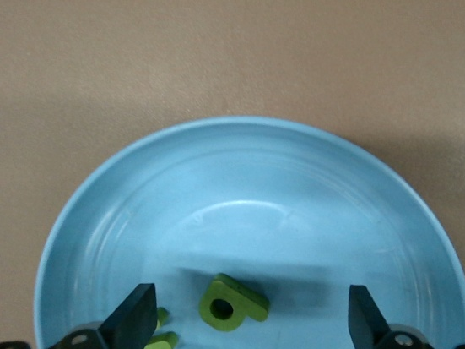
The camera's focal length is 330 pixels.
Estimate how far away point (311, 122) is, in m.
0.159
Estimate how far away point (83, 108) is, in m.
0.166
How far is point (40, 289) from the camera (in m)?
0.149
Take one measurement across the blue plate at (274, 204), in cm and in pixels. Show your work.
True size ≈ 17.7 cm
Edge pixels: (45, 247), (451, 247)
Size in the image = 451 - 45 = 406 px
